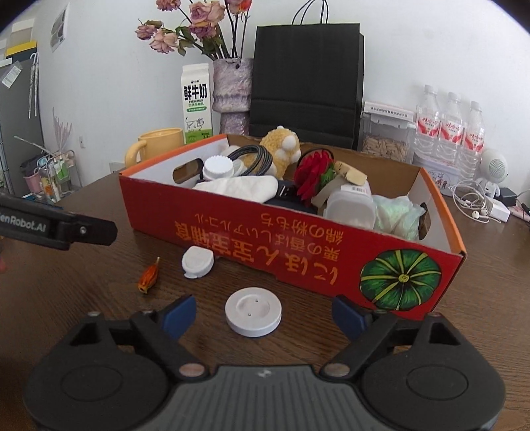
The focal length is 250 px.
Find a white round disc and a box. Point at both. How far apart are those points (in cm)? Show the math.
White round disc: at (252, 310), depth ≈ 17.1 cm
Box: at (310, 252), depth ≈ 17.4 cm
Offset in the image plane ≈ 5.8 cm
Depth offset = 17.4 - 17.1 = 0.3 cm
Distance = sqrt(offset in the image plane^2 + depth offset^2) = sqrt(5.8^2 + 0.3^2) = 5.8 cm
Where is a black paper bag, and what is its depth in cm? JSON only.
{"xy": [308, 77], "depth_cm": 44.5}
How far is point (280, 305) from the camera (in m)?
0.174
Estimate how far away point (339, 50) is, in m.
0.380
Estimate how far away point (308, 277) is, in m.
0.189
